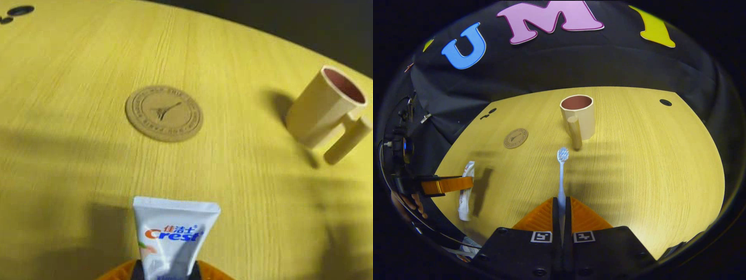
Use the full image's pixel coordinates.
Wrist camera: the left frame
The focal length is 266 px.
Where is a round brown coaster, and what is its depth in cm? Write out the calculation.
Location: (164, 112)
Opposite edges: (126, 113), (201, 113)
Size in pixels = 201 − 126 = 75 px
Physical size ≈ 9.0 cm
Distance = focal length × physical size / size in pixels = 266 × 9.0 / 75 = 31.9 cm
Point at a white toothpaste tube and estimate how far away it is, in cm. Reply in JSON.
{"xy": [171, 243], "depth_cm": 12.3}
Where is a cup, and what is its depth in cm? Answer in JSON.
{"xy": [329, 110], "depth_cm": 27.7}
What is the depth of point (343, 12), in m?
0.428
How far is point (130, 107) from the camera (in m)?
0.294
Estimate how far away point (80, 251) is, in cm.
18.6
